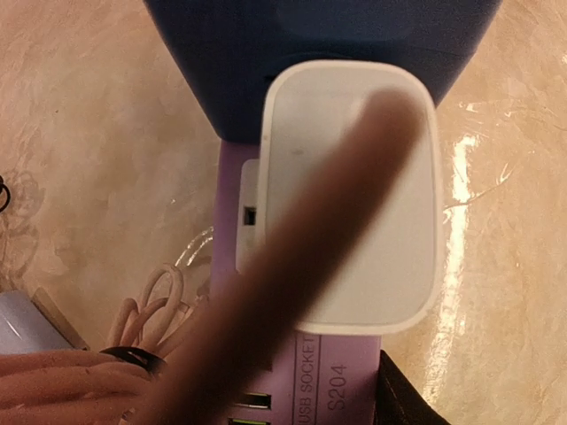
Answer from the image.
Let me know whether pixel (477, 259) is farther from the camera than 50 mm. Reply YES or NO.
YES.
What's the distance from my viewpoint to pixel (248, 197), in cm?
8.7
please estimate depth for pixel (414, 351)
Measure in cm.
10.5
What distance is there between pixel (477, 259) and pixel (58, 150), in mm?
206
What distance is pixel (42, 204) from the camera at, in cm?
12.9
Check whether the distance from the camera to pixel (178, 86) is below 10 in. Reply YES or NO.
YES.
